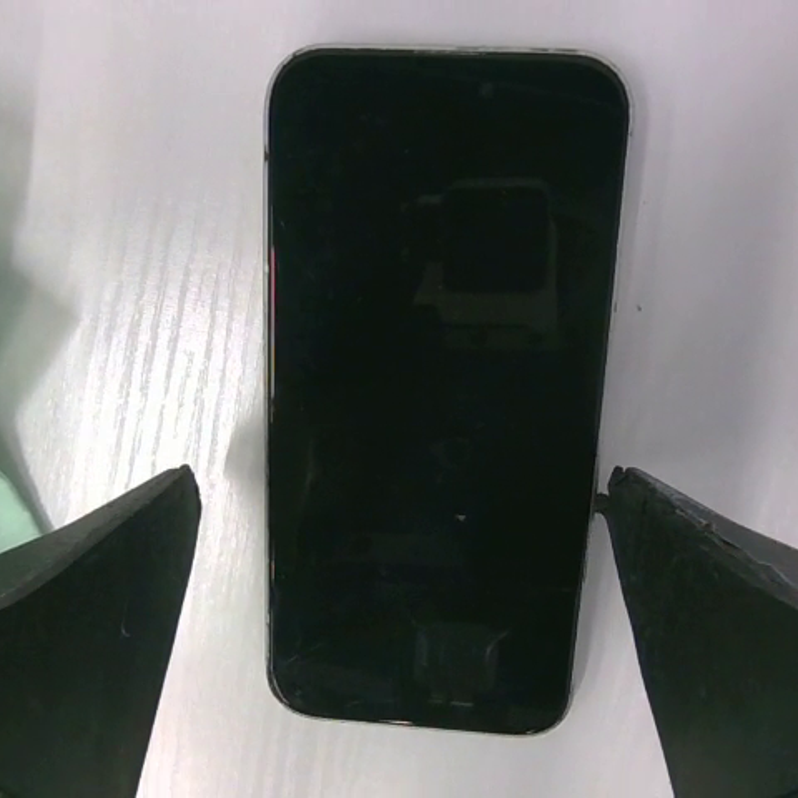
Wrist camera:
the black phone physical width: 7.0 centimeters
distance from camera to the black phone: 14.2 centimeters
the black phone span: 14.5 centimeters
